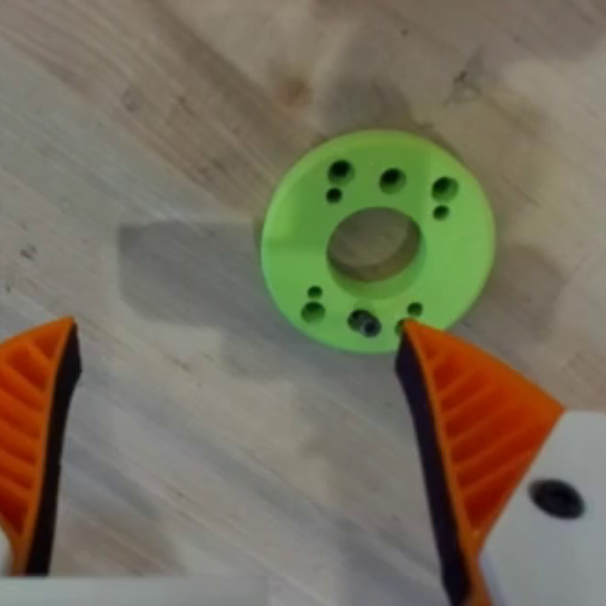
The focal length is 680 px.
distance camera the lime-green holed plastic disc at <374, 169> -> 25.4 centimetres
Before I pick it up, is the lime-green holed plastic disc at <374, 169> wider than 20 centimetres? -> no
